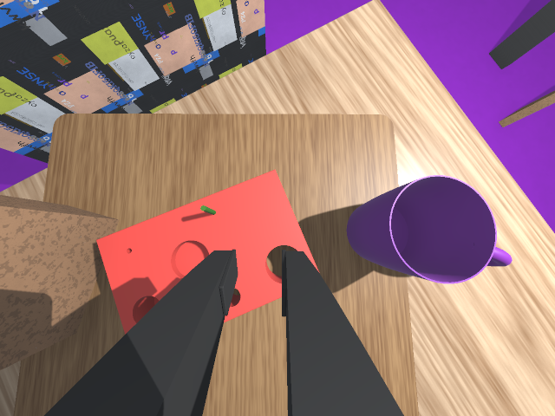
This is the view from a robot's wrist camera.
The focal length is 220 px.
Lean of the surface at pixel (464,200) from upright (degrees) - 0 deg
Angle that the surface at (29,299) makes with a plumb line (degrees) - 0 deg
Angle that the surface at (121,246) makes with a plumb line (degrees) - 90 deg
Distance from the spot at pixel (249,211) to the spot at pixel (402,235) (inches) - 7 in
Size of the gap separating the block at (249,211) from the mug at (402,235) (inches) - 2 in
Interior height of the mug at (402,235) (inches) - 3 in
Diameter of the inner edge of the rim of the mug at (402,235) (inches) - 3 in
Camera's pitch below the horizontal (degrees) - 82 deg
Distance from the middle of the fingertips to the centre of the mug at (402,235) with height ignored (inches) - 5 in
